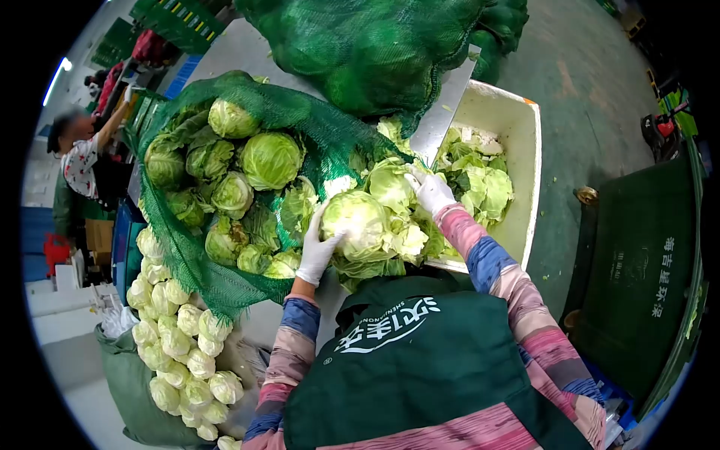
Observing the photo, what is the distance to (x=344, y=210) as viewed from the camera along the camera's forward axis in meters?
0.44

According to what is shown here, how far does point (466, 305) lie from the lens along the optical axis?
247 mm

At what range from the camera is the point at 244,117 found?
408 mm

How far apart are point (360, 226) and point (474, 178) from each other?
49.5 centimetres

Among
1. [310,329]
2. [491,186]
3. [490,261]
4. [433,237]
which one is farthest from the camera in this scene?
[491,186]

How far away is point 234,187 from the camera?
518 millimetres

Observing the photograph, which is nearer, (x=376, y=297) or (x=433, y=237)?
(x=376, y=297)

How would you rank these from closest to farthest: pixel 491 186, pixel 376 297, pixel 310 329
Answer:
pixel 310 329 → pixel 376 297 → pixel 491 186

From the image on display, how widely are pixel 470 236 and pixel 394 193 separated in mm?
228

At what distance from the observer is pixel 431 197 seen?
0.45 metres

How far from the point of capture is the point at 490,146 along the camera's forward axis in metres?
0.95

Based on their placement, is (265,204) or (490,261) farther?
(265,204)

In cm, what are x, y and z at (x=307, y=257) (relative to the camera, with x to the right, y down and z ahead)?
(-11.9, 5.5, 43.0)

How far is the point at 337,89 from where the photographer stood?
459mm

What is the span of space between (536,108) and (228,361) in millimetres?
1478

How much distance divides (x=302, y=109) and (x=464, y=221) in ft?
1.31

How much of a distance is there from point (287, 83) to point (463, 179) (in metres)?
0.69

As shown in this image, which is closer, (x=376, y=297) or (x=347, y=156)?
(x=376, y=297)

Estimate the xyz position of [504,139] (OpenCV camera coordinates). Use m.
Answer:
(0.643, -0.428, 0.901)

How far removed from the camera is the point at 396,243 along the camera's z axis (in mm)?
531

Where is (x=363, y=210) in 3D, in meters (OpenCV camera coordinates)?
(-0.012, -0.036, 0.449)

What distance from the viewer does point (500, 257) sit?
316 millimetres

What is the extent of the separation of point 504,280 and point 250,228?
0.65 meters
